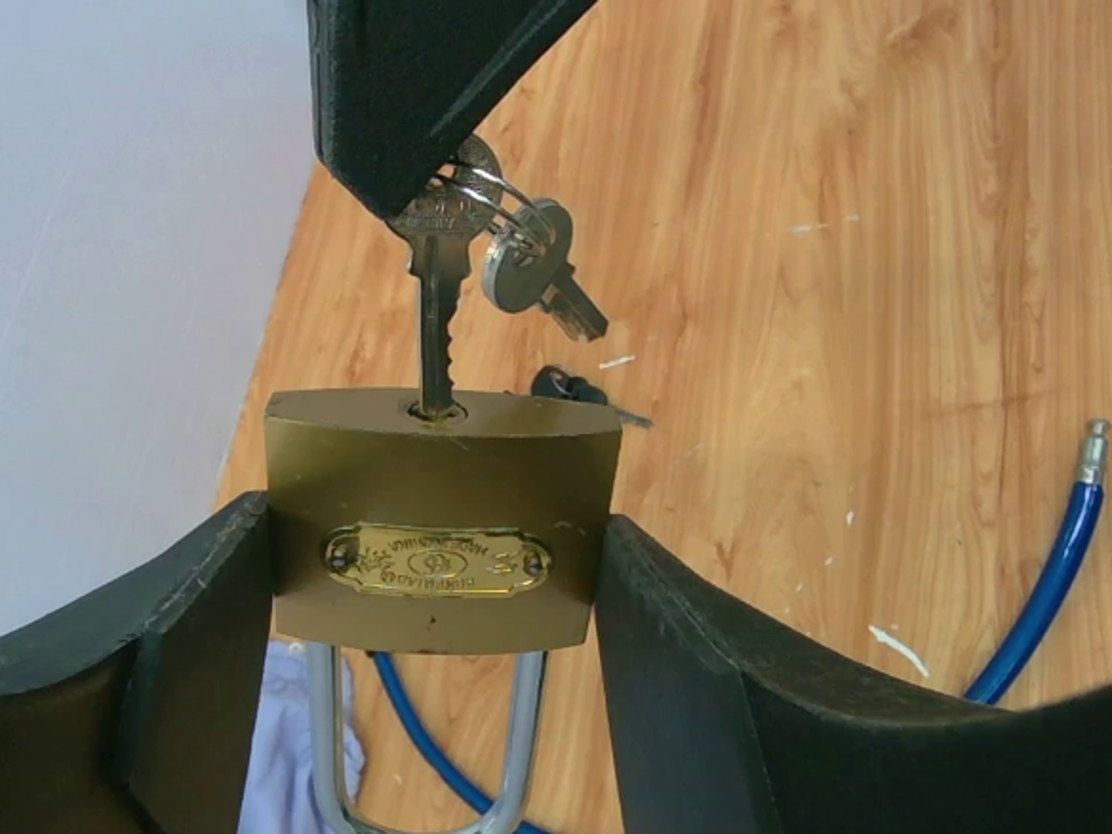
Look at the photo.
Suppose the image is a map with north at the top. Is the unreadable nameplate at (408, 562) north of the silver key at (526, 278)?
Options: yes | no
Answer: no
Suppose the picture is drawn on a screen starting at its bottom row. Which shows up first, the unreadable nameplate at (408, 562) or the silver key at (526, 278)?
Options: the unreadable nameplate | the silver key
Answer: the unreadable nameplate
